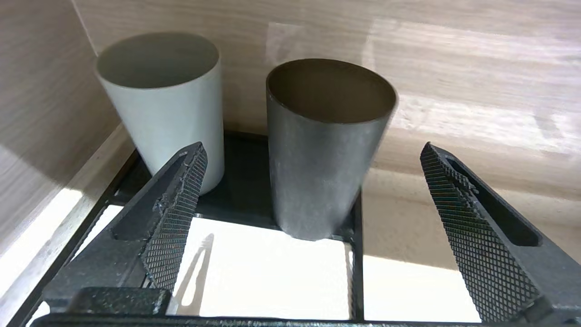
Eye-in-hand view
The camera is separated from the point at x=264, y=176 by 10.6 inches.
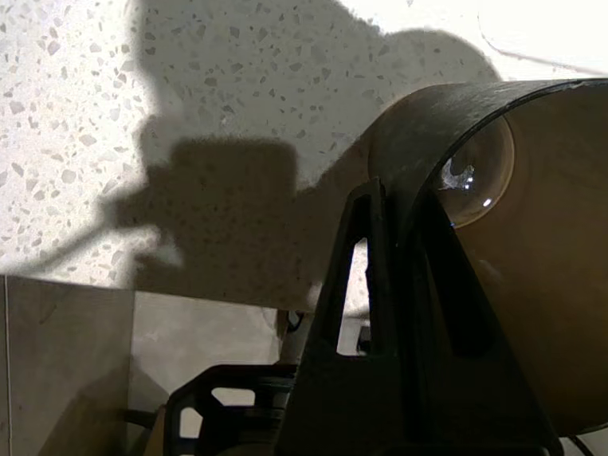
The camera is separated from the cup wall seen at x=602, y=246 by 5.7 inches.
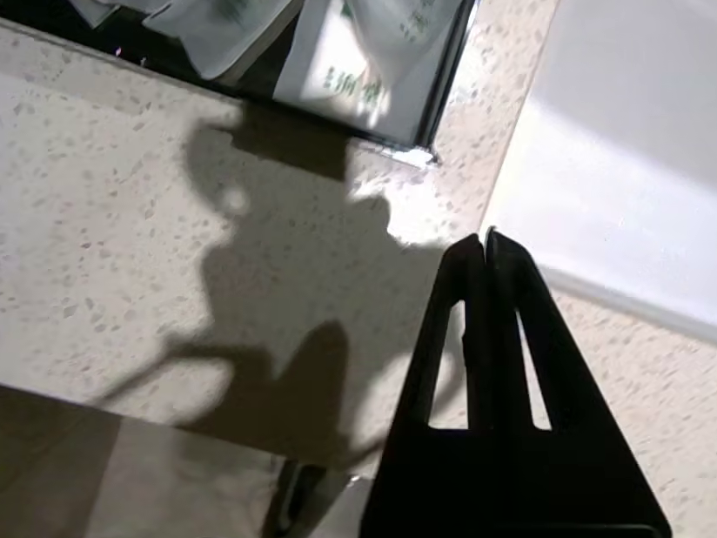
The camera is separated from the sink basin seen at x=706, y=179 by 17.4 inches.
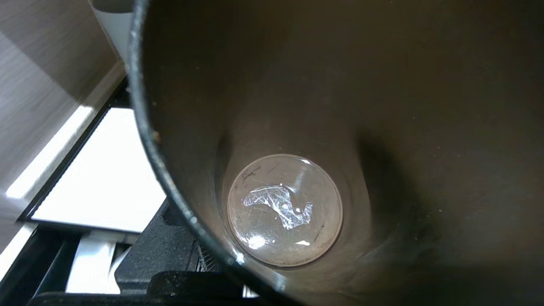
The camera is separated from the point at x=37, y=65 by 11.5 inches.
